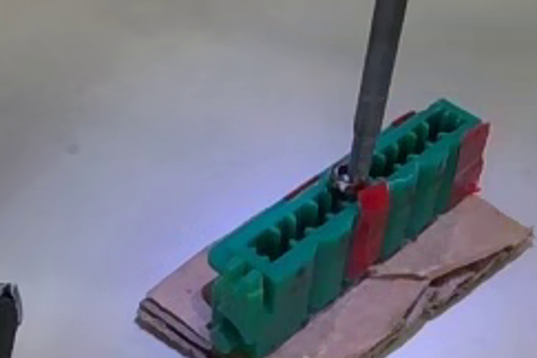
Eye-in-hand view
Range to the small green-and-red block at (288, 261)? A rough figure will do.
4 in
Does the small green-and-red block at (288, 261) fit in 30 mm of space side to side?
Yes
